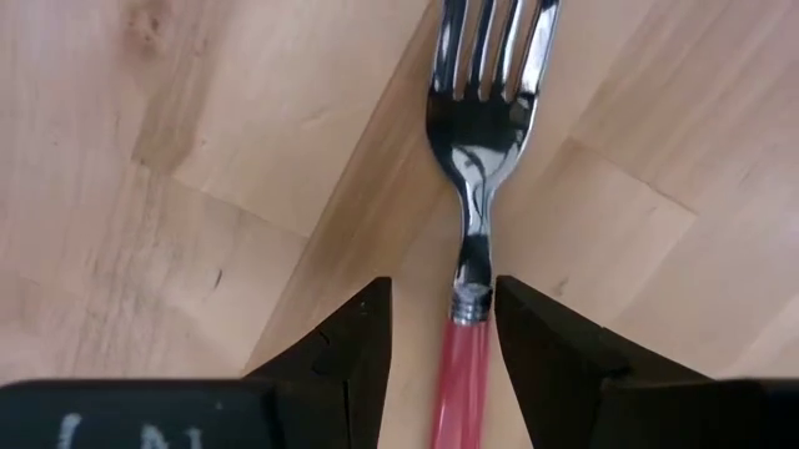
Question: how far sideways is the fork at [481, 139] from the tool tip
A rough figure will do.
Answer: Right 1 centimeter

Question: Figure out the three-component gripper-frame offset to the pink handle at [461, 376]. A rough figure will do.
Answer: Right 1 centimeter, down 3 centimeters and forward 0 centimeters

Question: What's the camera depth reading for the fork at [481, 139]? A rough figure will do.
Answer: 10 centimeters

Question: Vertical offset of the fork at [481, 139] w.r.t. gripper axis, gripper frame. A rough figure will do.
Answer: Up 4 centimeters

